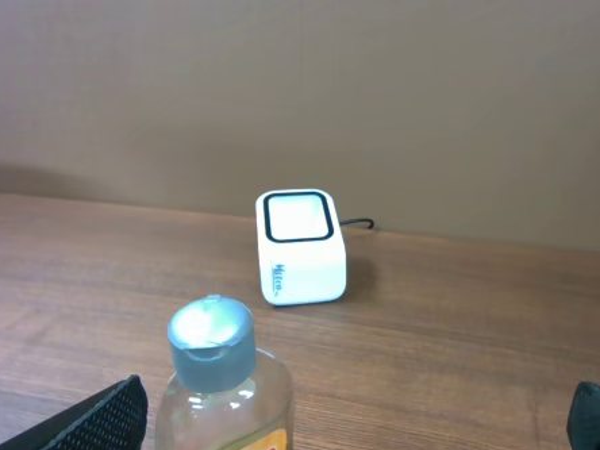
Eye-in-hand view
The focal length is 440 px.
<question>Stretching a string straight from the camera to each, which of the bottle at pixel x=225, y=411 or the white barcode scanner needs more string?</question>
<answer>the white barcode scanner</answer>
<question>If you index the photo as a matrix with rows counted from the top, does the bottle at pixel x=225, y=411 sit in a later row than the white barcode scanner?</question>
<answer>yes</answer>
